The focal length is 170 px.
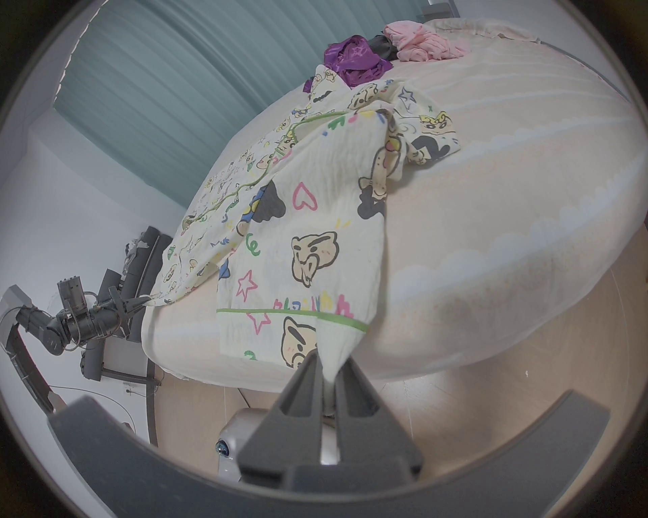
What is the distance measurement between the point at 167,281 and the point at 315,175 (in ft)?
1.383

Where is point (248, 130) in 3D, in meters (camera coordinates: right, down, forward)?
(-0.407, -0.696, 0.762)

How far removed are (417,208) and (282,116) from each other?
58.0cm

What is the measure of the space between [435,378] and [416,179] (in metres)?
0.478

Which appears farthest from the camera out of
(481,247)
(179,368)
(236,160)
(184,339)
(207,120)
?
(207,120)

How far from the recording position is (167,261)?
1.232ft

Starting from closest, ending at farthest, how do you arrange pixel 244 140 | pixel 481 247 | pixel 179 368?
pixel 481 247 → pixel 179 368 → pixel 244 140

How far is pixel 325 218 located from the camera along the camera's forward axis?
114mm

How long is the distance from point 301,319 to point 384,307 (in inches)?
1.93

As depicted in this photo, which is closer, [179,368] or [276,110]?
[179,368]

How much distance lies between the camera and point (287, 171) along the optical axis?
0.374ft

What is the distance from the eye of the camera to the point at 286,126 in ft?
1.068

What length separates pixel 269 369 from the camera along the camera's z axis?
0.122m

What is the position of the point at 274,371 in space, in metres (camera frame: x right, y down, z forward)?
(-0.039, 0.089, 0.121)

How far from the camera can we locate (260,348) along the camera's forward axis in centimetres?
11.4

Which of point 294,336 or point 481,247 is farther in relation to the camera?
point 294,336

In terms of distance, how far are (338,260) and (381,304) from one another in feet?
0.110

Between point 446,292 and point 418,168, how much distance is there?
0.089 m

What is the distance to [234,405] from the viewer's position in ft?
1.896

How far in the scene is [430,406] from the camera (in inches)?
12.27

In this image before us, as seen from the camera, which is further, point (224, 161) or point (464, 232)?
point (224, 161)

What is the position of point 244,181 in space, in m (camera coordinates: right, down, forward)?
(-0.130, -0.127, 0.258)

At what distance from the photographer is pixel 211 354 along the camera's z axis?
14.8 centimetres
